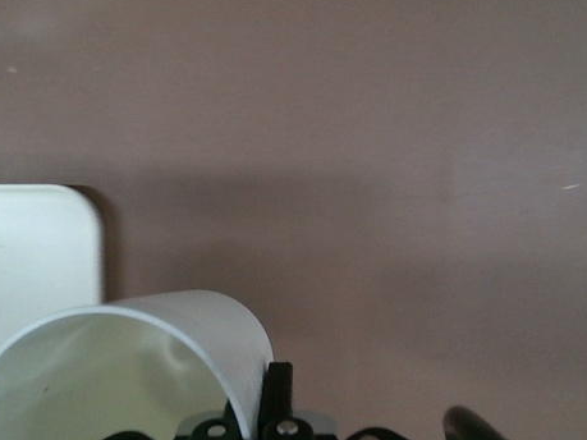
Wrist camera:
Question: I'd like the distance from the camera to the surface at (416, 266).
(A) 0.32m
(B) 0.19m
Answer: (A) 0.32m

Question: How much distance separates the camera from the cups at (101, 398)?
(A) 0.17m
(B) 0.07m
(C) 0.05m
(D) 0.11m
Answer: (A) 0.17m

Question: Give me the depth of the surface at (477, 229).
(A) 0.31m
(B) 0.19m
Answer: (A) 0.31m

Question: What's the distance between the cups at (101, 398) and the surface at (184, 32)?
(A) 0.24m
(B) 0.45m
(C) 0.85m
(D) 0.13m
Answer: (A) 0.24m

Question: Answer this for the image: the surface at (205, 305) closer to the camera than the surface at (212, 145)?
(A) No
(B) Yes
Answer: (B) Yes

